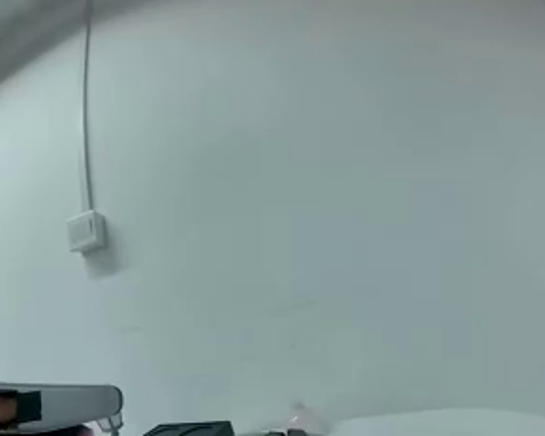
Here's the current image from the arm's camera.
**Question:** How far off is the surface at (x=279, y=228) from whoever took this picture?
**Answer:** about 66.9 centimetres

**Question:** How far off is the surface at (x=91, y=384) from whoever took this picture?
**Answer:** about 59.3 centimetres

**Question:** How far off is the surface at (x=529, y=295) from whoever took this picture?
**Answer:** about 57.6 centimetres

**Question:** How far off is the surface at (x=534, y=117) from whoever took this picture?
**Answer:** about 73.6 centimetres

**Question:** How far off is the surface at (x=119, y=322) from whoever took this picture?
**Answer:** about 63.5 centimetres

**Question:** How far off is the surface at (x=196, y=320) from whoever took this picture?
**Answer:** about 62.2 centimetres

